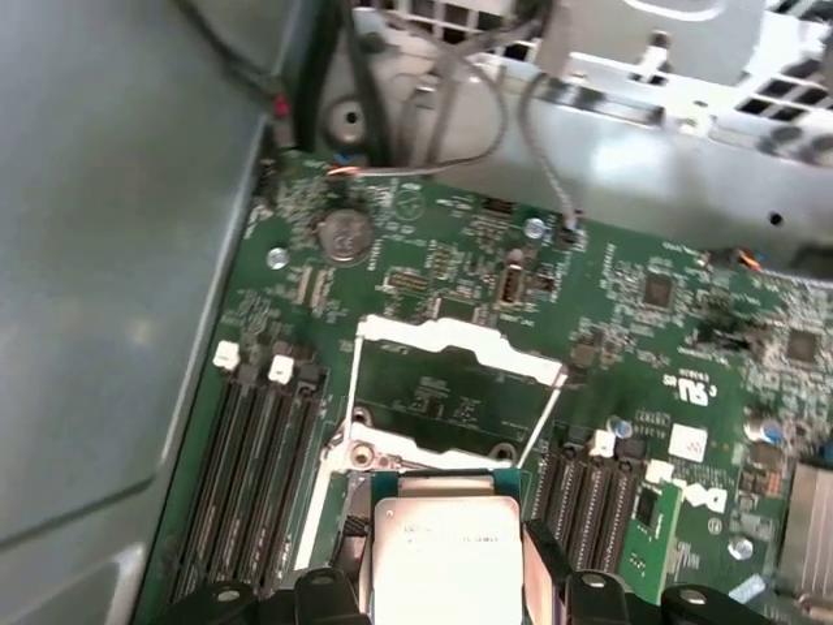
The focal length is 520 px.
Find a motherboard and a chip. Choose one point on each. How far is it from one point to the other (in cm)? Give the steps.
Motherboard: at (690, 416), depth ≈ 19.4 cm
Chip: at (657, 283), depth ≈ 19.9 cm
Offset in the image plane ≈ 5.2 cm
Depth offset = 19.9 - 19.4 = 0.5 cm
Straight-line distance = sqrt(offset in the image plane^2 + depth offset^2) = sqrt(5.2^2 + 0.5^2) = 5.2 cm
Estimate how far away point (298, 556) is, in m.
0.189
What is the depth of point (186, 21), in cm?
12.8
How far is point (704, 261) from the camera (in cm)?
19.9
